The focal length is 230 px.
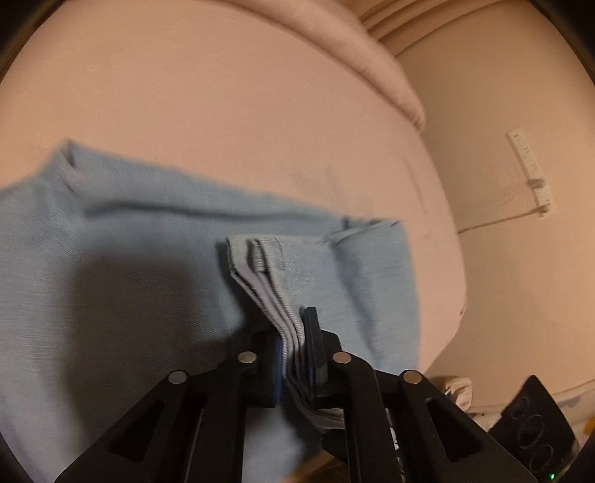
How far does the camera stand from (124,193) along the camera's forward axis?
81 millimetres

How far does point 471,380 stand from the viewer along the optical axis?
0.780 m

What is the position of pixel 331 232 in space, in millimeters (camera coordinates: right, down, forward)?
(24, -13, 169)

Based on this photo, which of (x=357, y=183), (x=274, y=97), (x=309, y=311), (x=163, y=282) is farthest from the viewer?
(x=357, y=183)

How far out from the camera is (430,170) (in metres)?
0.480

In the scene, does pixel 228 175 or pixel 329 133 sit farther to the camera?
pixel 329 133

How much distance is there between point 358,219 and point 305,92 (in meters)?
0.159

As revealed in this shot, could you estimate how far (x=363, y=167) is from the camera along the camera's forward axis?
238 mm

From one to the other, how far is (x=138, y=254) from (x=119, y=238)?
13 millimetres

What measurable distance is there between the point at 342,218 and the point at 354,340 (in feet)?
0.311

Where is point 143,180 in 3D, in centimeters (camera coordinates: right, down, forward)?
(-7.4, -3.3, 8.8)

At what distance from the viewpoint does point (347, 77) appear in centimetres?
33.2

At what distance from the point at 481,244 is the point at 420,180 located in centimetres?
76.3

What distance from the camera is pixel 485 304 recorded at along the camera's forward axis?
780mm

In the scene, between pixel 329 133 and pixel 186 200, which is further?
pixel 329 133

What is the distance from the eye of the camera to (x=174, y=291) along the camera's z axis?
0.092m

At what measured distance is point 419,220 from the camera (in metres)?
0.309
